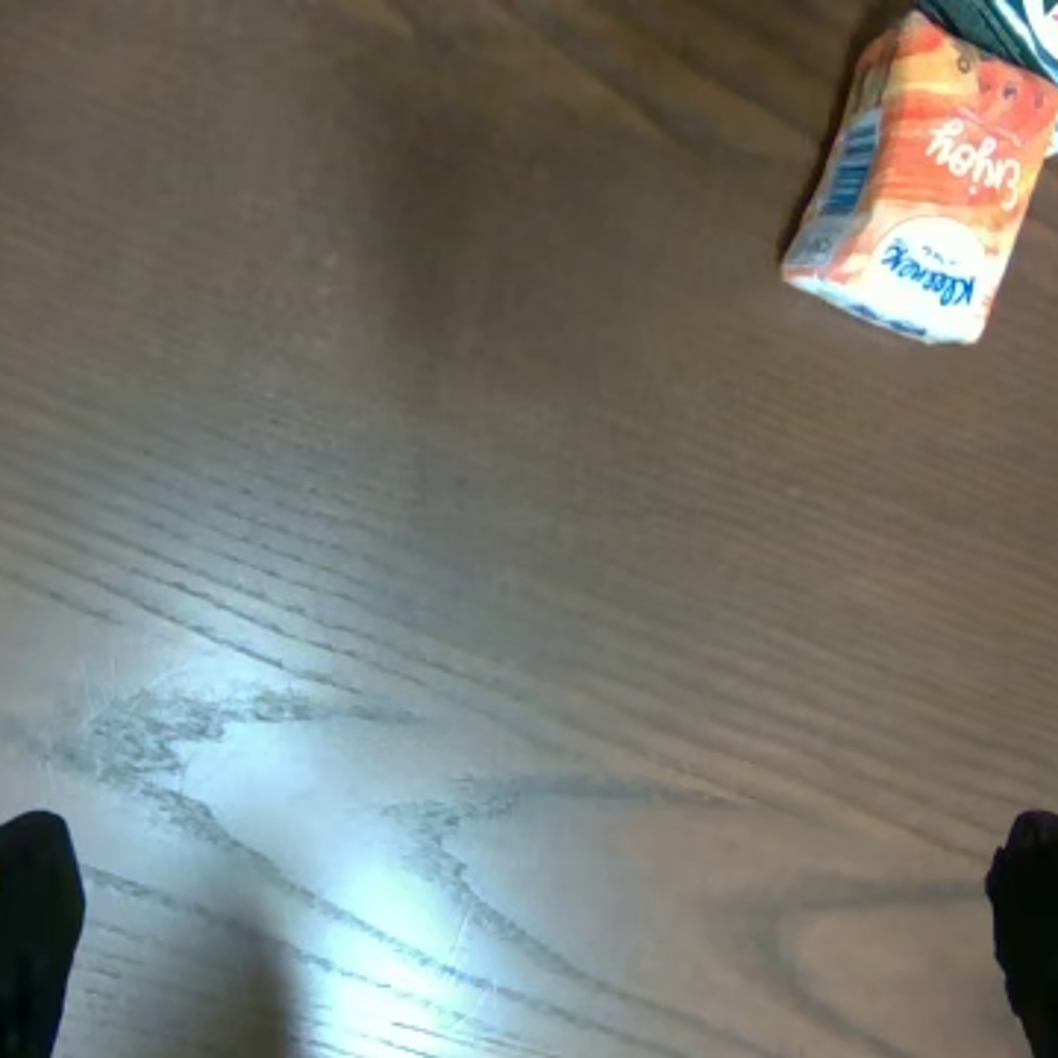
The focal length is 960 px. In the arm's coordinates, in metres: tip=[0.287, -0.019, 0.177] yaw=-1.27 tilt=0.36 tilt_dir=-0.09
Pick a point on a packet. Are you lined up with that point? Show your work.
Packet: pixel (903, 248)
Going straight down, the gripper lands at: (429, 571)
Error right in the image ≈ 0.123 m
Error up in the image ≈ 0.091 m
Image right, in the arm's axes = (cos(yaw), sin(yaw)) = (cos(-1.27), sin(-1.27)) = (0.296, -0.955)
Image up, in the arm's axes = (-sin(yaw), cos(yaw)) = (0.955, 0.296)
Move = error right * image right + error up * image up = 0.123 * (0.296, -0.955) + 0.091 * (0.955, 0.296) = (0.123, -0.091) m
Goal = tip + move = (0.287, -0.019) + (0.123, -0.091) = (0.410, -0.110) m
Length of the move = sqrt(0.123^2 + (-0.091)^2) = 0.153 m
Lined up (within 0.02 m)? 0.153 >= 0.02, so no
